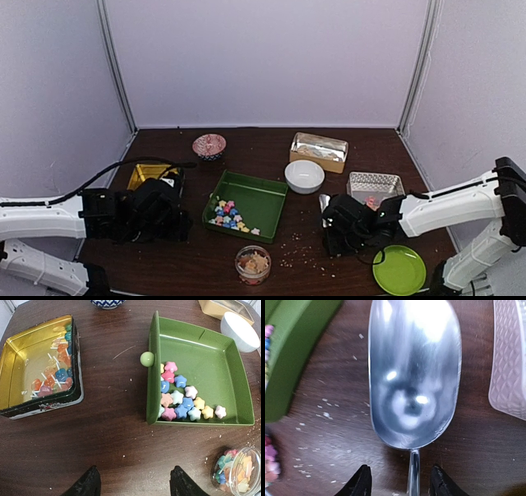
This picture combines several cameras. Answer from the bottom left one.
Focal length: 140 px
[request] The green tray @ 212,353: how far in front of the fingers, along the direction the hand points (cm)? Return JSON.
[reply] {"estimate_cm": 22.9}
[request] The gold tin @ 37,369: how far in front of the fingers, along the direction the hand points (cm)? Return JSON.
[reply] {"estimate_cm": 16.7}
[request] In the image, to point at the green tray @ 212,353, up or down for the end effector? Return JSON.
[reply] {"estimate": "up"}
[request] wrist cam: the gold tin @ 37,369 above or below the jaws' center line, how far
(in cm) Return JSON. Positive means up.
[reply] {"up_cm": 5.5}
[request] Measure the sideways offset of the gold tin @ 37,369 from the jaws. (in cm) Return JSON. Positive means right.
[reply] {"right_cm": -19.9}
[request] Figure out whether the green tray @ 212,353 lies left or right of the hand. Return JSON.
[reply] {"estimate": "right"}
